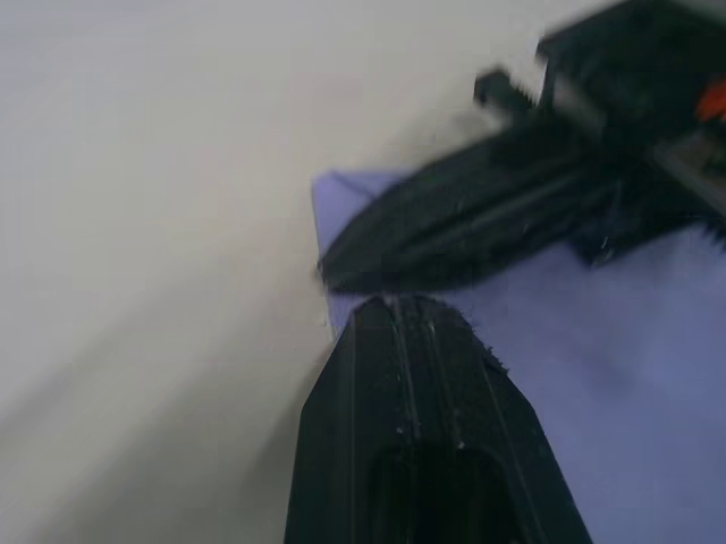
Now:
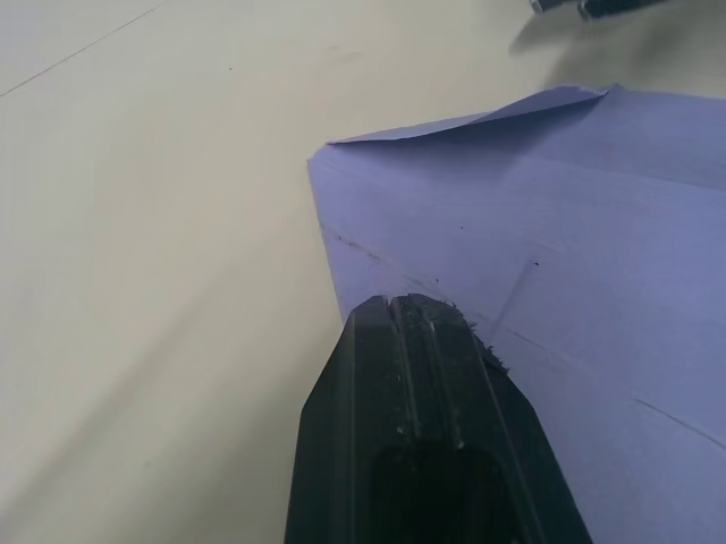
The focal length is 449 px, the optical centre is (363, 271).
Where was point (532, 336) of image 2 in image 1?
hidden
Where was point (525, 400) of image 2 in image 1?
on the gripper
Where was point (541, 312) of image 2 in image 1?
hidden
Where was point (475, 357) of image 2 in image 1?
on the gripper
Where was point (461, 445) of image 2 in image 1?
on the gripper
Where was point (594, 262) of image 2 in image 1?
[537, 345]
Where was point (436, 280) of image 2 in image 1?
hidden
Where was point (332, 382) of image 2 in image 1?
on the gripper
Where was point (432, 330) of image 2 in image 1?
on the gripper
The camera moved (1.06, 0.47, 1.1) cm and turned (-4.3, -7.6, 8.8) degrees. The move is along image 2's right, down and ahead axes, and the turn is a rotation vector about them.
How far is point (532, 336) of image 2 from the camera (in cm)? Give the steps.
Match in image 1: hidden, so can't triangulate
Depth by eye ≈ 9.3 cm
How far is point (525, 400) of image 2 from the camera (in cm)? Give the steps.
Match in image 1: it moves with the camera, so can't triangulate
Depth by eye ≈ 6.4 cm
